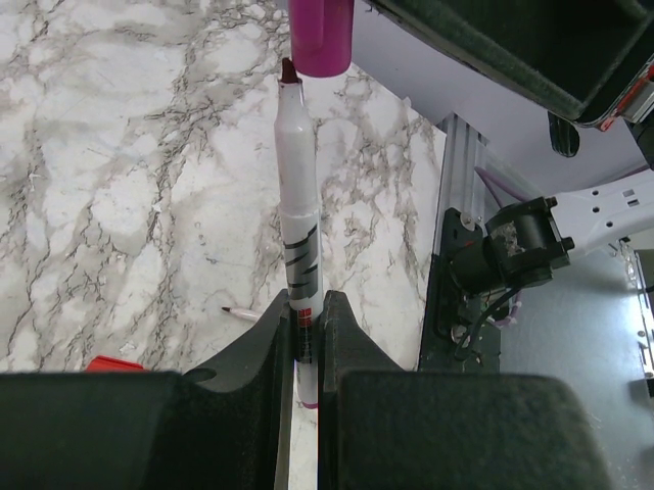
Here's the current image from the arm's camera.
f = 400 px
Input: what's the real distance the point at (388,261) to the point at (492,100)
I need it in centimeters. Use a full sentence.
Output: Measured in 3D, the distance from the point at (388,261) to the point at (492,100) is 36.5cm.
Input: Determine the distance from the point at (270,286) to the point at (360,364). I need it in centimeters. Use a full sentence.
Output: The straight-line distance between the point at (270,286) and the point at (360,364) is 30.6cm.
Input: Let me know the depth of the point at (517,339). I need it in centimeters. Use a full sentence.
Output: The photo places the point at (517,339) at a depth of 54.5cm.
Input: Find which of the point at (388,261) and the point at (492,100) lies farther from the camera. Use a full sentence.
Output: Checking the point at (388,261) against the point at (492,100), the farther from the camera turns out to be the point at (492,100).
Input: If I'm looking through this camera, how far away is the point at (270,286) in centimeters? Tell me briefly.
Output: The camera is separated from the point at (270,286) by 37.9cm.
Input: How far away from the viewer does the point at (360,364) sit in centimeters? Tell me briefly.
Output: The point at (360,364) appears at a camera distance of 8.0cm.
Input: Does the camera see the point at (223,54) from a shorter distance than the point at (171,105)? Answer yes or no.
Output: no
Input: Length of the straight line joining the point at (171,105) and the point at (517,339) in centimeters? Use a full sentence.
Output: From the point at (171,105) to the point at (517,339) it is 51.5cm.
